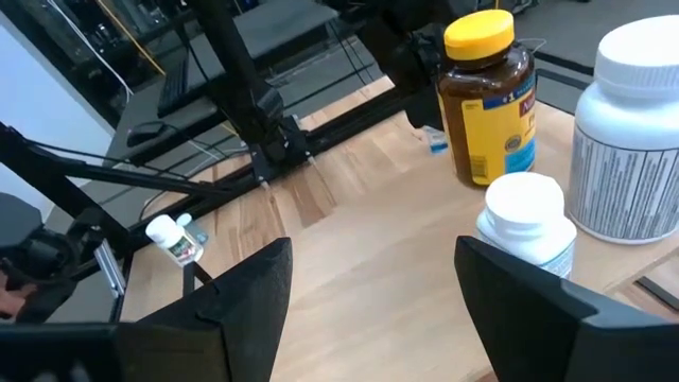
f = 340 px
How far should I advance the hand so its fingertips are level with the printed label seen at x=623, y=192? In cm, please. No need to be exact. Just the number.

9

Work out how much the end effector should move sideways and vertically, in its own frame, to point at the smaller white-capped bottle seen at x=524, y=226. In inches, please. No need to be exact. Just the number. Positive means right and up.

3, -1

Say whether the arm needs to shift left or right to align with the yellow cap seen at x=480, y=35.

right

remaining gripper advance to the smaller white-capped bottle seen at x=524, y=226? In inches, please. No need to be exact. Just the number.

3

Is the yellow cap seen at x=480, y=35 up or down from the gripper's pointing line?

up

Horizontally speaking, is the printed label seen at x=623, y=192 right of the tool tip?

Yes.

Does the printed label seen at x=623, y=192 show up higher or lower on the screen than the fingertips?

Higher.

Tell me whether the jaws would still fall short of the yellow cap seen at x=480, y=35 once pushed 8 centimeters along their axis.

Yes.

